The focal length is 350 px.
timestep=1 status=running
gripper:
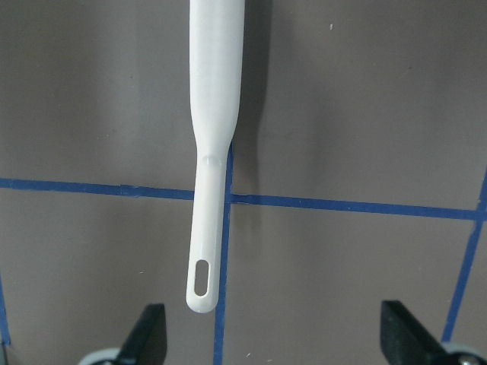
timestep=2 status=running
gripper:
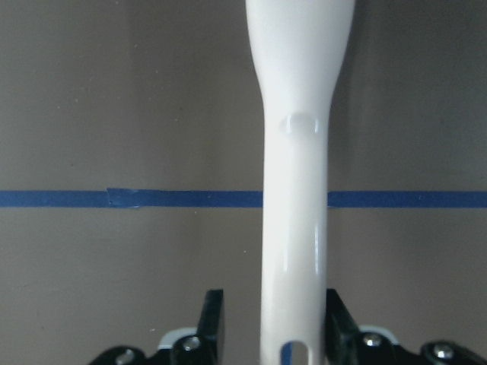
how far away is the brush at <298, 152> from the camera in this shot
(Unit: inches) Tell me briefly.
The brush at <298, 152> sits 4.8 in from the camera.
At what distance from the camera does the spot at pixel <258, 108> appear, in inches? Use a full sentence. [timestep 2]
The spot at pixel <258, 108> appears at a camera distance of 7.1 in.
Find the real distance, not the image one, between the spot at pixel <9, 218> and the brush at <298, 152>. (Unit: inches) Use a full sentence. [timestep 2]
The direct distance between the spot at pixel <9, 218> and the brush at <298, 152> works out to 6.8 in.
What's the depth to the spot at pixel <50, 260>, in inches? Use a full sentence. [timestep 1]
The camera sees the spot at pixel <50, 260> at a depth of 14.4 in.
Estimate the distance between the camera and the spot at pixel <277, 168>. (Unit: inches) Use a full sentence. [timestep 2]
The spot at pixel <277, 168> has a depth from the camera of 4.9 in.
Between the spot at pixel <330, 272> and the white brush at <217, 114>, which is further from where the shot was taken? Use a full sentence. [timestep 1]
Of the white brush at <217, 114> and the spot at pixel <330, 272>, the more remote from the camera is the spot at pixel <330, 272>.
